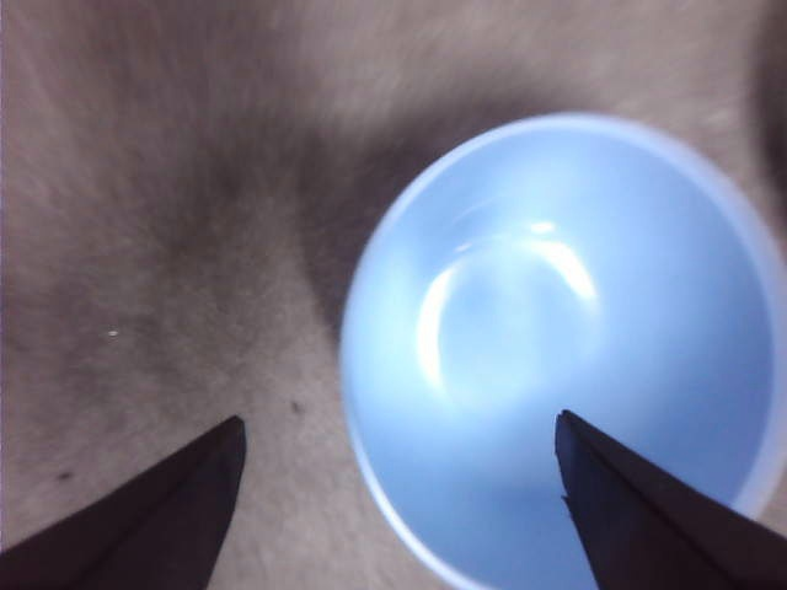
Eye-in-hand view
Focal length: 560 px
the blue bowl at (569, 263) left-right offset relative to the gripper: 5.8 centimeters to the right
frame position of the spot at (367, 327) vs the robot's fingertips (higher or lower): higher
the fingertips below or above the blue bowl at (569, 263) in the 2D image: below
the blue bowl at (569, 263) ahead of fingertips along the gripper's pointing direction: 8.5 centimeters
